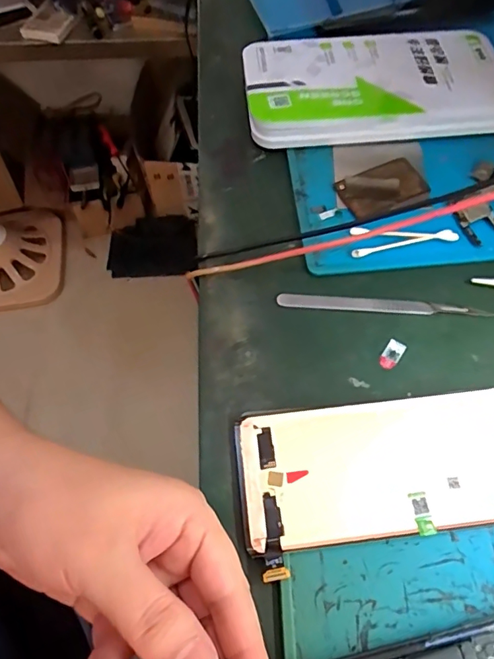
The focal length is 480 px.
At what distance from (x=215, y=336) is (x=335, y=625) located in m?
0.169

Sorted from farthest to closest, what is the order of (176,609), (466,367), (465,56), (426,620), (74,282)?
(74,282), (465,56), (466,367), (426,620), (176,609)

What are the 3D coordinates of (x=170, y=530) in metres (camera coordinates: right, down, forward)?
(-0.031, 0.083, 0.193)

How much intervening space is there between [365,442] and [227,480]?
0.078 metres

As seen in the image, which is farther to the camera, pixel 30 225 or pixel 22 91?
pixel 22 91

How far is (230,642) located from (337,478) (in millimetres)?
96

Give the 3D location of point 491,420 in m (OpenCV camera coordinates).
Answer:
(0.138, 0.051, 0.256)

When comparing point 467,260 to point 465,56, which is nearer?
point 467,260

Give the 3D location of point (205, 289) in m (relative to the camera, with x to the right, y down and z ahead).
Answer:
(-0.026, -0.025, 0.316)

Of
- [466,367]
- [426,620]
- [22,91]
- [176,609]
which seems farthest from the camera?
[22,91]

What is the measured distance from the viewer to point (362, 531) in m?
0.228

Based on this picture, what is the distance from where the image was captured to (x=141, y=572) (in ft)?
0.564

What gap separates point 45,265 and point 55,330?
167mm

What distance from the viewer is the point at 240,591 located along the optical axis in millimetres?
188

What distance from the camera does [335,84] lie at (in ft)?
1.204

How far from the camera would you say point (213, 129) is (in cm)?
38.2

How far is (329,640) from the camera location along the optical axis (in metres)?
0.209

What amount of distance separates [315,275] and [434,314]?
3.15 inches

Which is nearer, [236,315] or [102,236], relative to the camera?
[236,315]

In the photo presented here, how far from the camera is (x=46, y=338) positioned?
1.234 meters

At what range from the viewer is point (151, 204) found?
4.181ft

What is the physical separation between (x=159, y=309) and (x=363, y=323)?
100.1cm

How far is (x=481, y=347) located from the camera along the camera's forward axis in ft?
0.930
